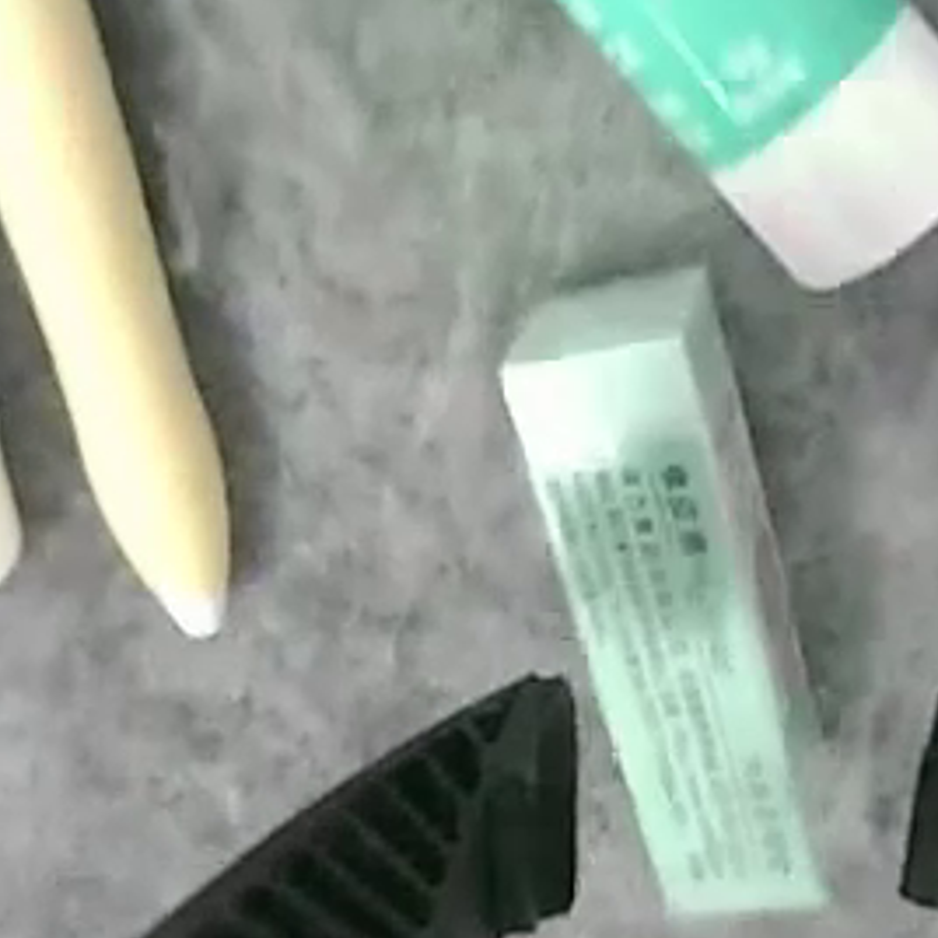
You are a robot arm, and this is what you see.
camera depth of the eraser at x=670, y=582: 139 mm.
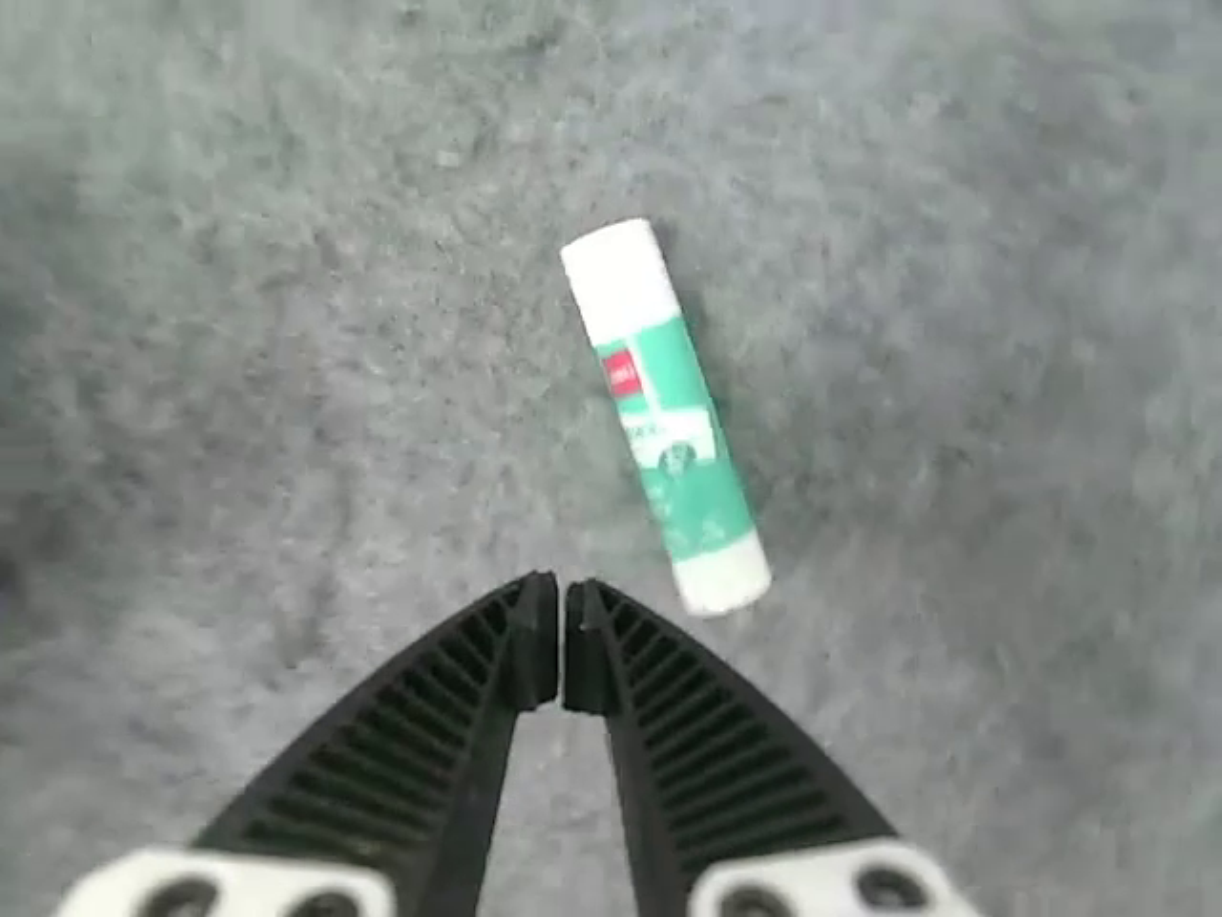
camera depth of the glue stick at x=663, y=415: 174 mm.
